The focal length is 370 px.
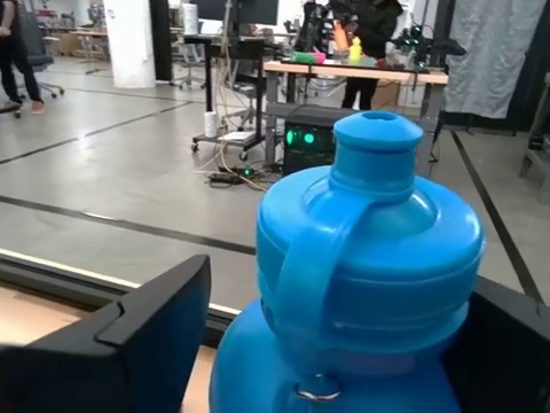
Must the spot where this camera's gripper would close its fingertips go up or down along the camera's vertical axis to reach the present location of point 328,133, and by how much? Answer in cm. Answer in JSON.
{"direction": "up", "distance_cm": 52.2}

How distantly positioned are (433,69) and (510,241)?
1213 millimetres

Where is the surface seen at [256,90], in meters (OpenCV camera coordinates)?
(-0.167, -1.020, 3.281)

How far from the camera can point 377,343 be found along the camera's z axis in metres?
0.066

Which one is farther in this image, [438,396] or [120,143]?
[120,143]

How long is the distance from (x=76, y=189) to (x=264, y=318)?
2810 millimetres

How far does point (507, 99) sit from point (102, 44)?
5.702 meters

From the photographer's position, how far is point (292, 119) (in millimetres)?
2634

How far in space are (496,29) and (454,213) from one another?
4.407 metres

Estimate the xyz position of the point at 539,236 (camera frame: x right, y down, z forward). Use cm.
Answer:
(155.6, 17.9, 216.9)

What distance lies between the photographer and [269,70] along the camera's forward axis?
2697 mm

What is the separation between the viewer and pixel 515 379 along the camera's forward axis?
0.222 ft

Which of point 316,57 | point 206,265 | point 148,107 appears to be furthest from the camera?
point 148,107

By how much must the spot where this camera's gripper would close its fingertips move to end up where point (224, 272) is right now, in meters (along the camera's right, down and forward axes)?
(-0.256, 0.297, 1.683)

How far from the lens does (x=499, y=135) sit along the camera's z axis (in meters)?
4.047

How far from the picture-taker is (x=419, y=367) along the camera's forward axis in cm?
7.3

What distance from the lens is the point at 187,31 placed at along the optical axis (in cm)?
290.3

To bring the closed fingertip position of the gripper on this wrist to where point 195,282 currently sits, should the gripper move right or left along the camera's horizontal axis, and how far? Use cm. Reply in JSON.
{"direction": "left", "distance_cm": 3.1}

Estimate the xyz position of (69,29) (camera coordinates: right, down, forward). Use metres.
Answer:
(-3.048, -2.622, 5.525)

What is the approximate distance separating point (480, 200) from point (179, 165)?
2279 millimetres

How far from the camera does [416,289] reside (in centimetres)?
6.3

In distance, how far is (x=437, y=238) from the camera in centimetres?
6.8

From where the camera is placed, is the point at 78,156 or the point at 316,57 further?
the point at 78,156

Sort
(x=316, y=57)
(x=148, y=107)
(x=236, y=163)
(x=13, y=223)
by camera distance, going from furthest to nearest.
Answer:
(x=148, y=107), (x=236, y=163), (x=316, y=57), (x=13, y=223)

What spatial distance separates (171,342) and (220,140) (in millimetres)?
3279

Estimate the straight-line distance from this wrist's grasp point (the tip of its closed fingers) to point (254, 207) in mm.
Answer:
2307

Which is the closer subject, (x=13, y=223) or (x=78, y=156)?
(x=13, y=223)
